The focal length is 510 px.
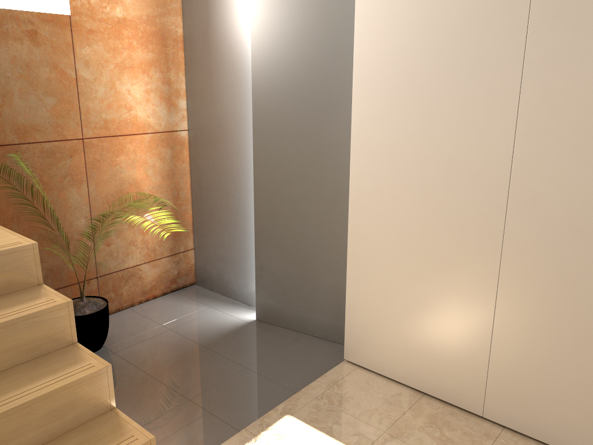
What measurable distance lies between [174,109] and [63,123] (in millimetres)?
809

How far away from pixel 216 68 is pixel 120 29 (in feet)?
2.08

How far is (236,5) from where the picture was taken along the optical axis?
3.21m

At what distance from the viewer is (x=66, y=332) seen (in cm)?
198

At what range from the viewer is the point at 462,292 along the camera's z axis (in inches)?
92.7

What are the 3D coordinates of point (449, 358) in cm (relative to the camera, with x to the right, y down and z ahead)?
(73, 65, 247)

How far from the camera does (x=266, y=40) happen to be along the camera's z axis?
2.96 meters

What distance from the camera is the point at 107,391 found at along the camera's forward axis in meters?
1.87

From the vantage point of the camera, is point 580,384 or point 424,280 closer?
point 580,384

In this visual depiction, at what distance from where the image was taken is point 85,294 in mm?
3381

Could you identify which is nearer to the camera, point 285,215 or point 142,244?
point 285,215

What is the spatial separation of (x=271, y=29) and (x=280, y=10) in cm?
11

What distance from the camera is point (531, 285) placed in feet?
7.04

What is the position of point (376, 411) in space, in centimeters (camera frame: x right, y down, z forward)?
(38, 91, 248)

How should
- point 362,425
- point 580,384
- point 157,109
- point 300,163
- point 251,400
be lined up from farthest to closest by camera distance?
point 157,109 > point 300,163 > point 251,400 > point 362,425 > point 580,384

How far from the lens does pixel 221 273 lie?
3845 mm

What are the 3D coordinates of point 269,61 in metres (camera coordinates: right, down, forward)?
(-0.16, -0.93, 2.98)

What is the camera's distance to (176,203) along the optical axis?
12.5 feet

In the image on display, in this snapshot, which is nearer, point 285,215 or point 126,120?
point 285,215

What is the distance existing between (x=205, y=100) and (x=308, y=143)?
1005 mm

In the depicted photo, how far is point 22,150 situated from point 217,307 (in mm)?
1608

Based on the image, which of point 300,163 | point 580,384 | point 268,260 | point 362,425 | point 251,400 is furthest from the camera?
point 268,260

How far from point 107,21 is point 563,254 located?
285cm
